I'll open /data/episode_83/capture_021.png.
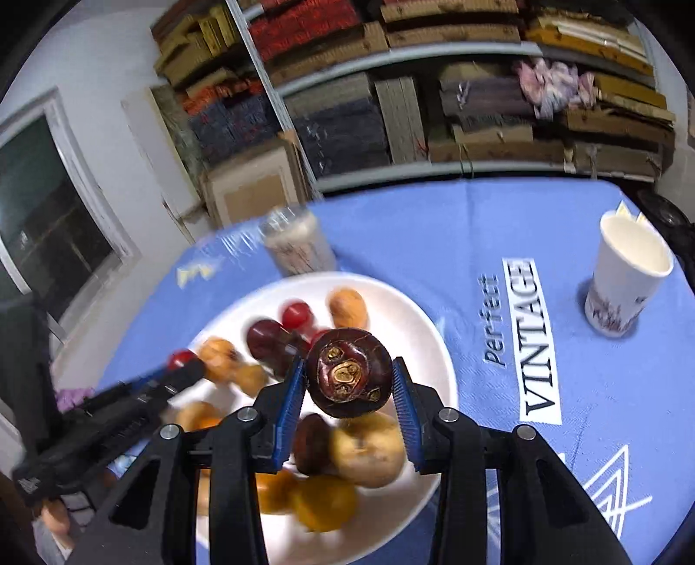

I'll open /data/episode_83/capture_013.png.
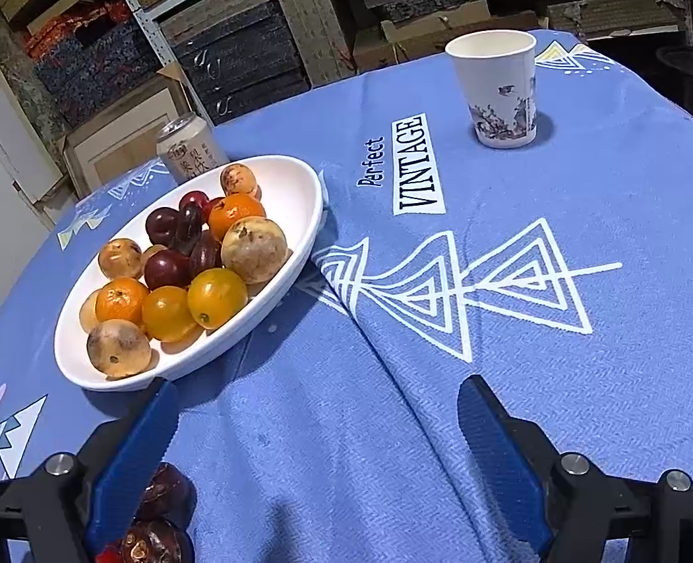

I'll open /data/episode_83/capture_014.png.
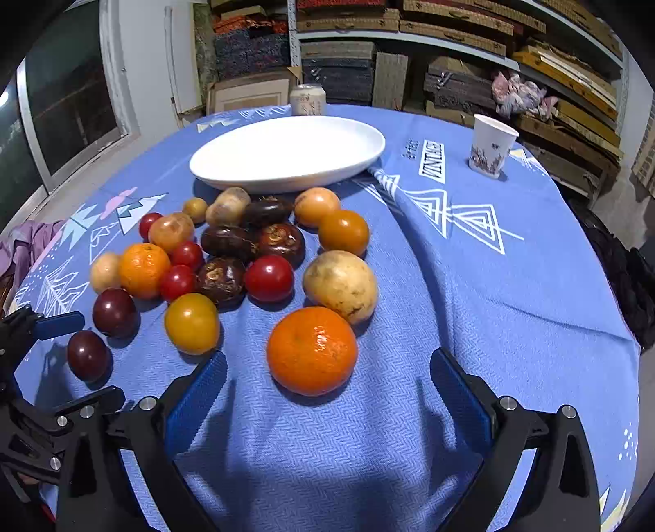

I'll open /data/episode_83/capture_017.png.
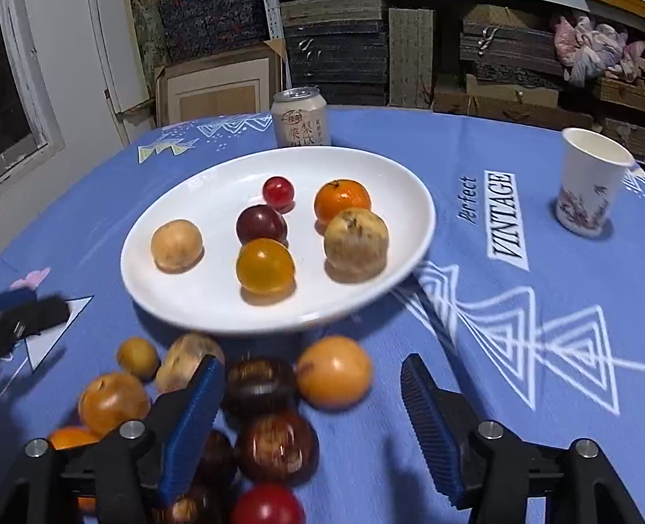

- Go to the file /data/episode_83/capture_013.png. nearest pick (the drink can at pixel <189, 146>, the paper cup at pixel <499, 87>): paper cup
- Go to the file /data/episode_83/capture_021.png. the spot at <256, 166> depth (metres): 1.116
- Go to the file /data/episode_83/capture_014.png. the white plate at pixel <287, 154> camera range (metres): 0.317
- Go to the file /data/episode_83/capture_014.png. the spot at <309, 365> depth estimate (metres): 0.107
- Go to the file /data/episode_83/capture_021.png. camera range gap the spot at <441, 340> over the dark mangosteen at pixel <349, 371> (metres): 0.060
